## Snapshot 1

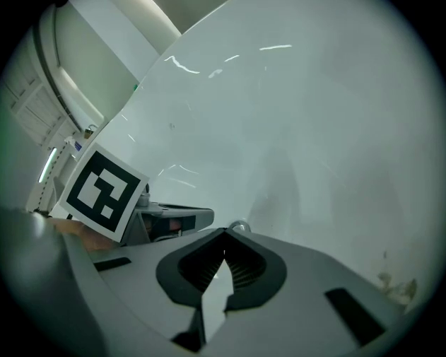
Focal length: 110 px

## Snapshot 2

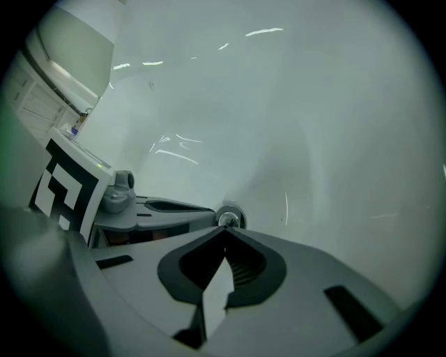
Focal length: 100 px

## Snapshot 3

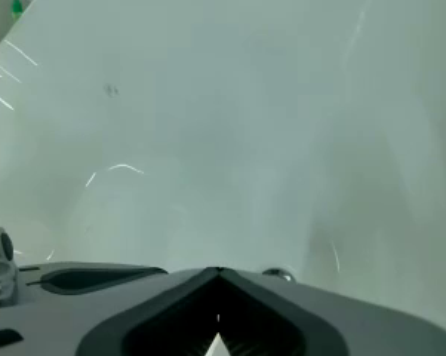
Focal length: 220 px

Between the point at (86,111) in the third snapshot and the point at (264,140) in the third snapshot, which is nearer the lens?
point at (264,140) in the third snapshot
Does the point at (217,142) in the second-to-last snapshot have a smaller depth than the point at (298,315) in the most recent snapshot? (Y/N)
N
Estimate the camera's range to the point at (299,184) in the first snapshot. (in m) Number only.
0.178
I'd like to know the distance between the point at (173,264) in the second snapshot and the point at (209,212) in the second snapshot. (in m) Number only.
0.088
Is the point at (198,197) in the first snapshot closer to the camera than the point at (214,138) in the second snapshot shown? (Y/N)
N
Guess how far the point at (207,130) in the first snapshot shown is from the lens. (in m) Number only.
0.296
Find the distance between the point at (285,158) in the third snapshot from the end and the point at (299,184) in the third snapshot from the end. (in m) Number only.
0.059
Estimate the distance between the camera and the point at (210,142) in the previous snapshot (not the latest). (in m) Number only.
0.227
